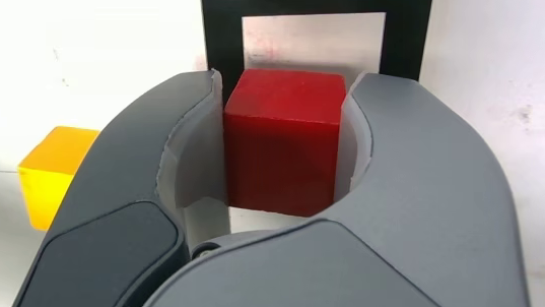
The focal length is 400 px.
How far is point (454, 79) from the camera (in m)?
0.18
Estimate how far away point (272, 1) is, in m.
0.17
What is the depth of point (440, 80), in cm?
17.8
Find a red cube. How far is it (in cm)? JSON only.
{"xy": [261, 169], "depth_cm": 12.7}
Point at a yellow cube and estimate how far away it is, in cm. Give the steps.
Position in the image: (49, 167)
Edges: (27, 209), (70, 127)
Size in the image = sqrt((70 - 27)^2 + (209 - 127)^2) = 93 px
Real size: about 4.7 cm
Distance = focal length * real size / size in the image = 400 * 4.7 / 93 = 20.2 cm
